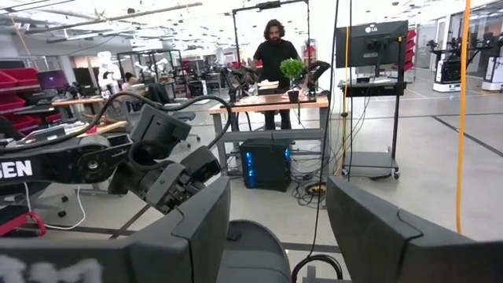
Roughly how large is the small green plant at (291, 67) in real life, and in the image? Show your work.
Physical span ≈ 20.2 cm
Edge pixels: (284, 75), (299, 60)
Apparent span = √((299 − 284)² + (75 − 60)²) = 21 px
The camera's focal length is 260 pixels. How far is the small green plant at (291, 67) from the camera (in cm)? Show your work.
Distance from the camera = focal length × physical span / apparent span = 260 × 20.2 / 21 = 250.1 cm
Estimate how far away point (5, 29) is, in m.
4.30
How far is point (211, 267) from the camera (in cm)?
7.7
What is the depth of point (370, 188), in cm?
247.3
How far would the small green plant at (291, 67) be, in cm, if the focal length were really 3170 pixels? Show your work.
Distance from the camera = focal length × physical span / apparent span = 3170 × 20.2 / 21 = 3049.2 cm
